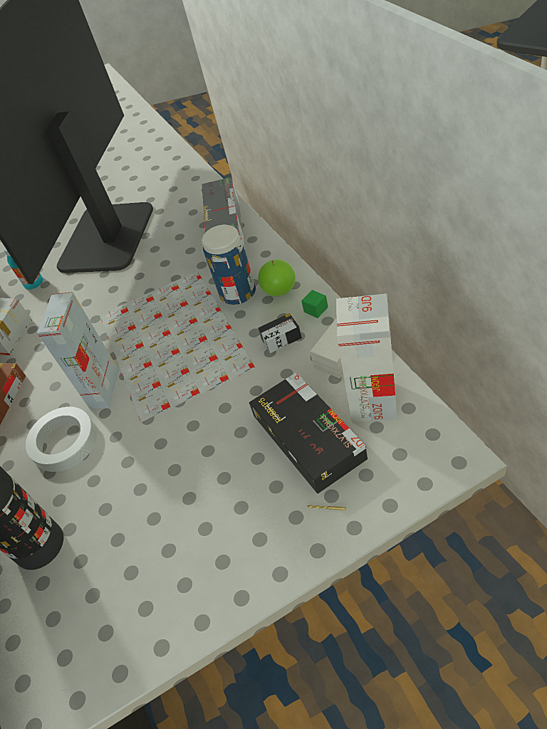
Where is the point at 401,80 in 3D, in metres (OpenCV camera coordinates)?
(0.234, -0.520, 1.179)

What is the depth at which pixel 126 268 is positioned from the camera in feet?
4.371

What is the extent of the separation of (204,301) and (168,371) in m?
0.171

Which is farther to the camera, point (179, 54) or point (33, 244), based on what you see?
point (179, 54)

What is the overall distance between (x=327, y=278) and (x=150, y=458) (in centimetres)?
121.1

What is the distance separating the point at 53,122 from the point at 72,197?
141mm

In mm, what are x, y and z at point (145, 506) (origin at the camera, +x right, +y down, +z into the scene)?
(-190, 211, 957)

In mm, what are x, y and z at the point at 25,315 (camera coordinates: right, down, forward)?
(-485, -97, 1261)

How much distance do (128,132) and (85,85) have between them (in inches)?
15.01

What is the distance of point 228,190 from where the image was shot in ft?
4.354

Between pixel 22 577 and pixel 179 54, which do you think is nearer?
pixel 22 577

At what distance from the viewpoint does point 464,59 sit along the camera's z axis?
1001 millimetres

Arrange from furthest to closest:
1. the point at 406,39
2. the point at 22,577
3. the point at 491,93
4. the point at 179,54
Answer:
the point at 179,54 > the point at 406,39 > the point at 491,93 > the point at 22,577

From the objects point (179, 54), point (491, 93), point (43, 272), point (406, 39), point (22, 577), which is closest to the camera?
point (22, 577)

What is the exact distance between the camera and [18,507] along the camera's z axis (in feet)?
2.765

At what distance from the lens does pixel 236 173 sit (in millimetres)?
2417

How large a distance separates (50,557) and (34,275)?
1.645 ft

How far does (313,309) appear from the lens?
112.3 centimetres

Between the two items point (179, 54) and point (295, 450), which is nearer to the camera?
point (295, 450)

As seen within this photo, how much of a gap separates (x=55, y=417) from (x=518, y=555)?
3.640 ft

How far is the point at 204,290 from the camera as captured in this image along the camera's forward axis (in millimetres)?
1241

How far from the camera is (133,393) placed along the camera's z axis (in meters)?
1.105

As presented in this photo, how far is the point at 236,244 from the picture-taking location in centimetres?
110.7
